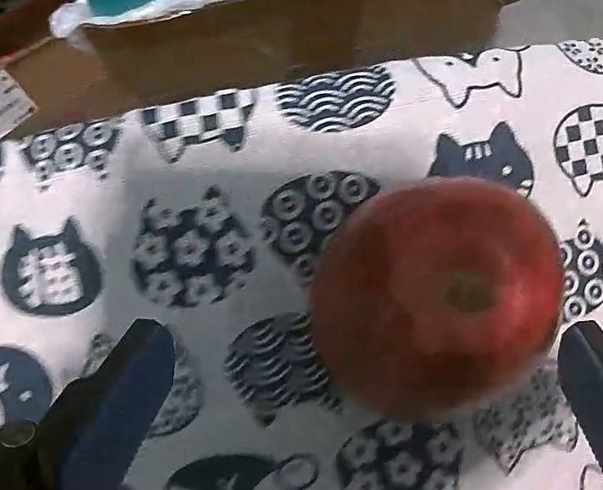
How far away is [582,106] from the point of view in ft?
0.557

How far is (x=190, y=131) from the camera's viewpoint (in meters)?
0.169

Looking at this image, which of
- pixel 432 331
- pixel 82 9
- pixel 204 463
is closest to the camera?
pixel 432 331

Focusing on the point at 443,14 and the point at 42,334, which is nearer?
the point at 42,334

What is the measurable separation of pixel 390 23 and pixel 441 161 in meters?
0.211

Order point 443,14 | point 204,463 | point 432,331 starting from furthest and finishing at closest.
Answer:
point 443,14 > point 204,463 > point 432,331

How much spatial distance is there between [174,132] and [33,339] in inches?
3.38

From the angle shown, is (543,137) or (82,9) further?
(82,9)

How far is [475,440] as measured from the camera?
160 millimetres

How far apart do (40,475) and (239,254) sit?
10.3 cm

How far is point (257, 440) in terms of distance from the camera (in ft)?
0.522

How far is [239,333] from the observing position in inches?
6.52

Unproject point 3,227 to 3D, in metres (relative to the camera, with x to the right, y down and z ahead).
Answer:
(-0.106, -0.003, 0.165)

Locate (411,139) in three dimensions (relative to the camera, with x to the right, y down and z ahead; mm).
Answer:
(37, -35, 169)

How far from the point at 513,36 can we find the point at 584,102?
0.566 metres

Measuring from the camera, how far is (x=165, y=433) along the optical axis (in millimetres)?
157

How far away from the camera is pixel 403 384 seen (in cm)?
11.4

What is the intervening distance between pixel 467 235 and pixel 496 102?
0.079 metres

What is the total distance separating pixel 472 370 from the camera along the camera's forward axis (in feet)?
0.368

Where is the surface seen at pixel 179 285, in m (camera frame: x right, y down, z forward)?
(-0.040, 0.014, 0.167)

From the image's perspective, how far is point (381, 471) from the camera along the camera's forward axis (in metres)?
0.158

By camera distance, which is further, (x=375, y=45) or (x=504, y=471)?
(x=375, y=45)

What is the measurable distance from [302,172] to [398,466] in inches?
3.98
